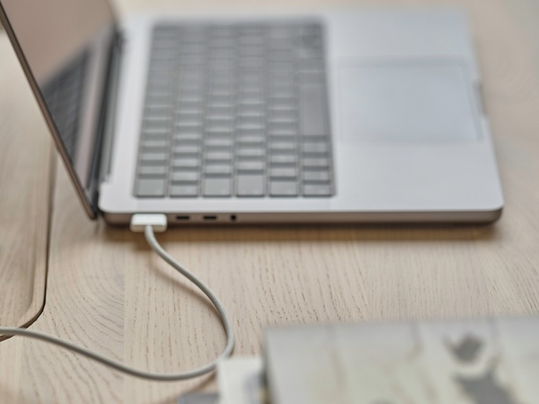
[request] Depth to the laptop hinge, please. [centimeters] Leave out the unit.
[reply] 79.9
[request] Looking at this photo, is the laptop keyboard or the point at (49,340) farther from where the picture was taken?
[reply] laptop keyboard
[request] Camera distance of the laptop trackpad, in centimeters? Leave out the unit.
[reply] 79.6
